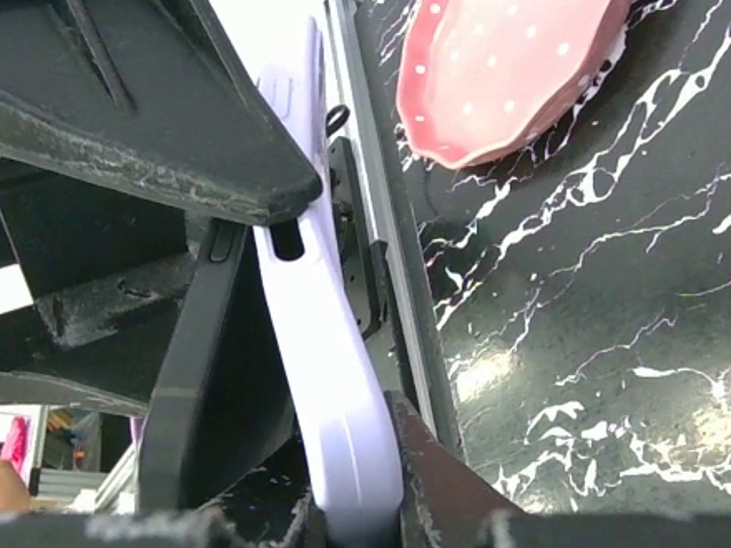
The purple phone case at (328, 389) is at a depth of 0.084 m.
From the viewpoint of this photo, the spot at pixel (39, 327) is 0.185 m away.
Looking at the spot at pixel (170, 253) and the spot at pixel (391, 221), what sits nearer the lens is the spot at pixel (170, 253).
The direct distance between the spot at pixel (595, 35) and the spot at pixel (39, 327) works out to 0.284 m.
